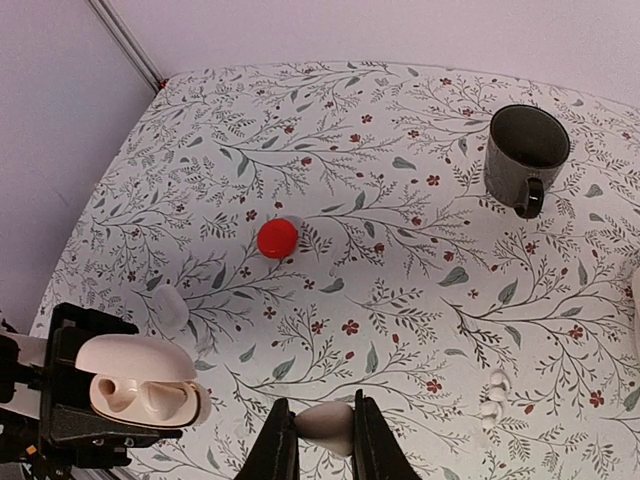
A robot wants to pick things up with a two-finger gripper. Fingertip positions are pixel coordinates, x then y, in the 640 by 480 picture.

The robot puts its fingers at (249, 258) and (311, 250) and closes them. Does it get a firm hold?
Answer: No

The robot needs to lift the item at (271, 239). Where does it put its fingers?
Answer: [[256, 260], [301, 223]]

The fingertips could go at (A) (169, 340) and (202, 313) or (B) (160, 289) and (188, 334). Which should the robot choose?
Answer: B

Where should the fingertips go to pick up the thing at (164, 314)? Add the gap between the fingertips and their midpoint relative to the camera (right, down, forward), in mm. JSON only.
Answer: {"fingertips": [[160, 323], [190, 294]], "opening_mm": 58, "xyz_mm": [-185, 91, 400]}

